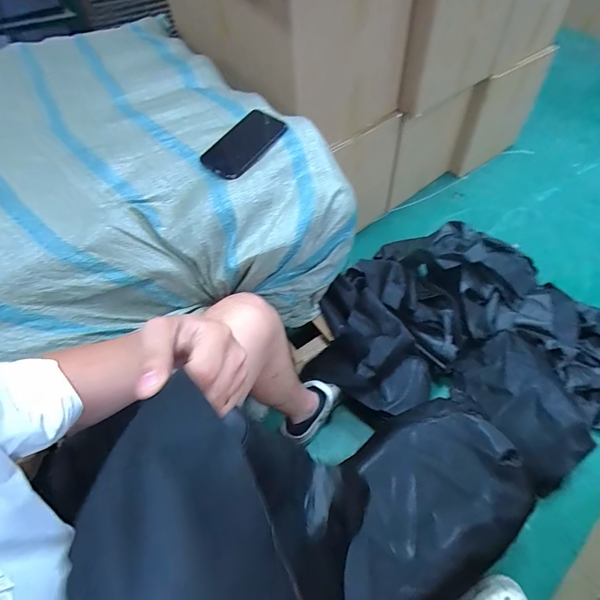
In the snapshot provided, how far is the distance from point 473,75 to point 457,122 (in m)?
0.154

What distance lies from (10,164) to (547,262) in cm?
157.3

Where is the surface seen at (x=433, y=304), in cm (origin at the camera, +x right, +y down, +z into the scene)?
(36.5, 1.1, 97.7)

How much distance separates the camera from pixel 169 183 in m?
0.591

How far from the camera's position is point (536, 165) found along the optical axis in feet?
4.831

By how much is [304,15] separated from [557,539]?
1263mm

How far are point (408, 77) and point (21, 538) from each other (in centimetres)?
120.0

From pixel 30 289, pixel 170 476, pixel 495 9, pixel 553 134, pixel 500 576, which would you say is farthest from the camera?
pixel 553 134

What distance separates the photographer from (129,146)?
24.85 inches

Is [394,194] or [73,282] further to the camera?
[394,194]

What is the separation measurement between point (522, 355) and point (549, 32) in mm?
1244

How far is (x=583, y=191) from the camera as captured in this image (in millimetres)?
1375

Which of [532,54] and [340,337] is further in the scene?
[532,54]

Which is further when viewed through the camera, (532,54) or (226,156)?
(532,54)

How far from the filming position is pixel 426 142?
1.242 metres

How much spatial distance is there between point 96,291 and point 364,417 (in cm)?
67.9

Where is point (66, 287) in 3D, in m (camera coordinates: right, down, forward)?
(-0.358, -0.019, 0.545)

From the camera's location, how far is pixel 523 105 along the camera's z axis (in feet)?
4.509

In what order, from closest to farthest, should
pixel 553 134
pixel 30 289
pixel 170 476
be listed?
pixel 170 476 < pixel 30 289 < pixel 553 134

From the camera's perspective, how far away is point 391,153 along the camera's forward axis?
117.3 centimetres

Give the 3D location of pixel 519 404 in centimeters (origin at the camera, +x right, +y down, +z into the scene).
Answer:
(50.9, 24.1, 82.7)

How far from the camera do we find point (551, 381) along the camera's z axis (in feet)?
2.675

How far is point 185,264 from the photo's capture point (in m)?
0.559
